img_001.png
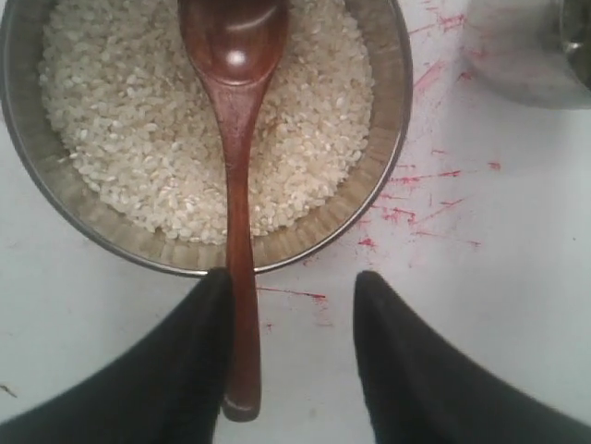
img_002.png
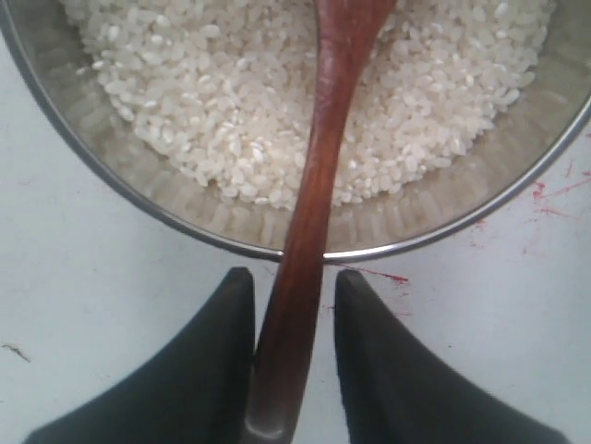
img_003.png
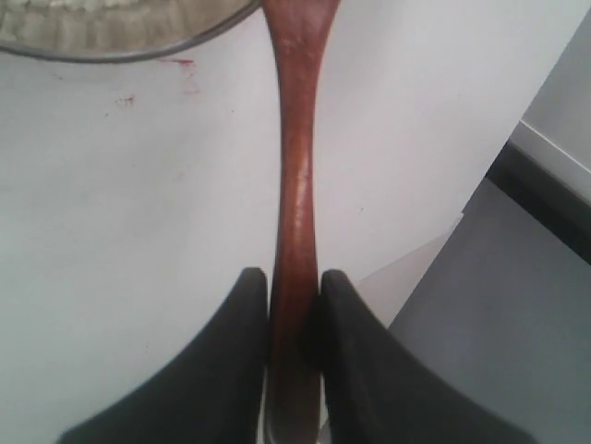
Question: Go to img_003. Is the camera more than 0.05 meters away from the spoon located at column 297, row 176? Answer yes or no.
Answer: Yes.

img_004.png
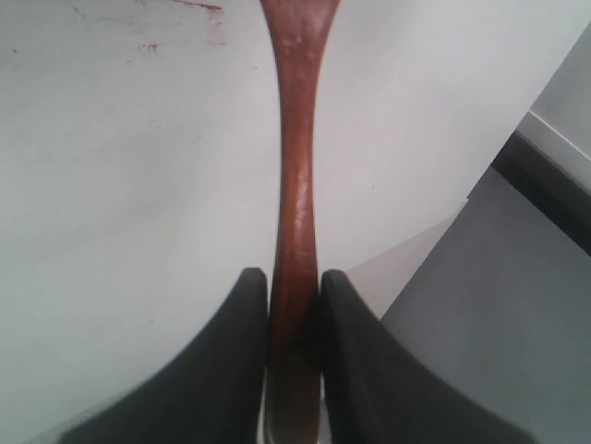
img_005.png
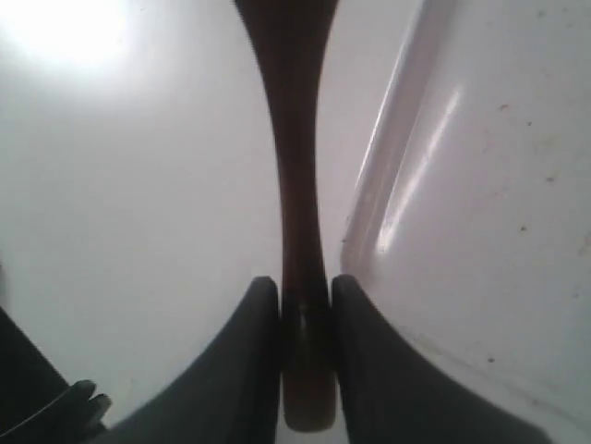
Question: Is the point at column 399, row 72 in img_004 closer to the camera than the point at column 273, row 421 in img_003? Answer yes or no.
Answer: No.

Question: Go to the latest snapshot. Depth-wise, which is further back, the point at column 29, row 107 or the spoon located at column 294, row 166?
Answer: The point at column 29, row 107.

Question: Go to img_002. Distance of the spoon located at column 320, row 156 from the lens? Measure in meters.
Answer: 0.106 meters.

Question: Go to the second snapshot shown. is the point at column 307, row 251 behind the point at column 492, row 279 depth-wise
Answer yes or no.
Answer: No.

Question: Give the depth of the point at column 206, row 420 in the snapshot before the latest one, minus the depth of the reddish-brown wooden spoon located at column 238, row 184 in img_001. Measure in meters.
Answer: -0.114 meters.

